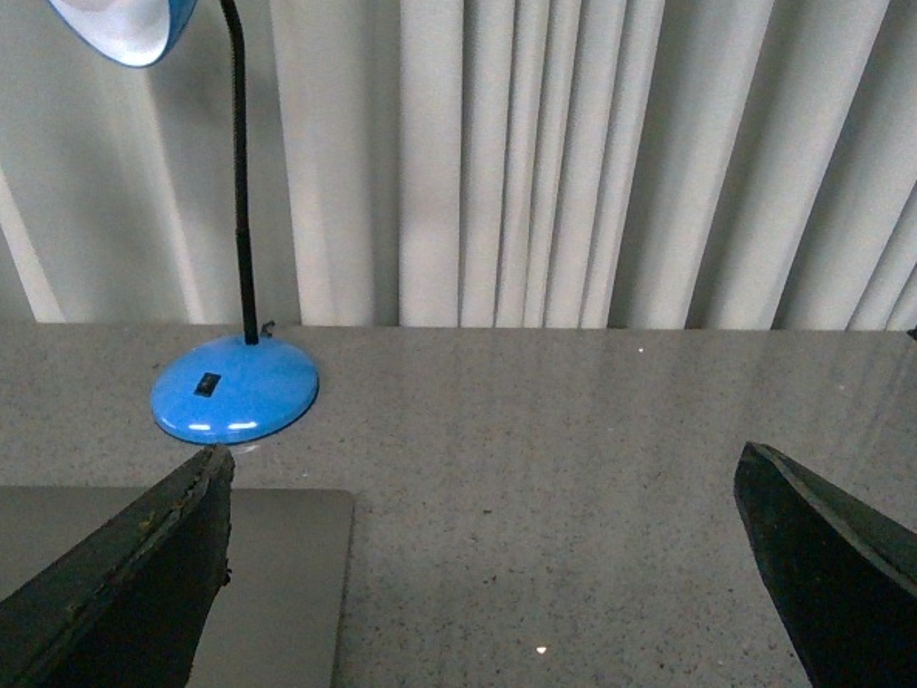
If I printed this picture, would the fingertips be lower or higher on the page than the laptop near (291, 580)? higher
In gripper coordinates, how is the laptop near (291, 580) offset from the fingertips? 0.086 m left, 0.243 m down, 0.162 m forward
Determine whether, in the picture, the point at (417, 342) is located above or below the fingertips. above
